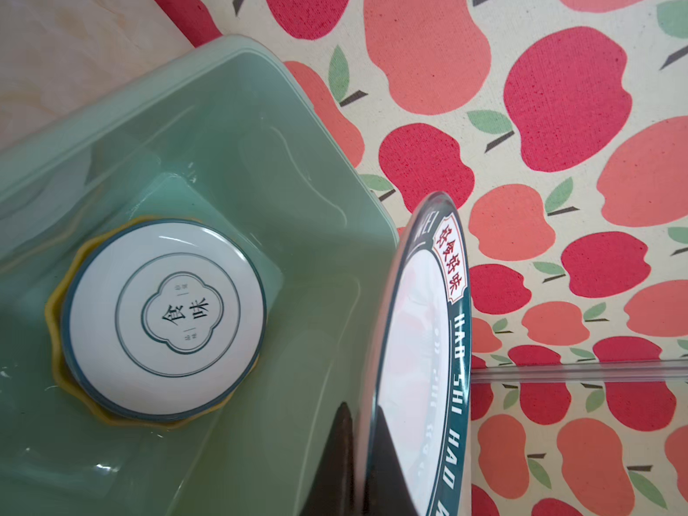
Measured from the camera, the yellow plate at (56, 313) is 0.24 m away.
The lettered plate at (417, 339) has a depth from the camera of 0.18 m.
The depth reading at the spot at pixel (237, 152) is 0.32 m.
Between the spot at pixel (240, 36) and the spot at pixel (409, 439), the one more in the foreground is the spot at pixel (409, 439).
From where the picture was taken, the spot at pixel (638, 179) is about 0.42 m away.
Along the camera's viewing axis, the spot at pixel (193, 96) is 0.21 m out.
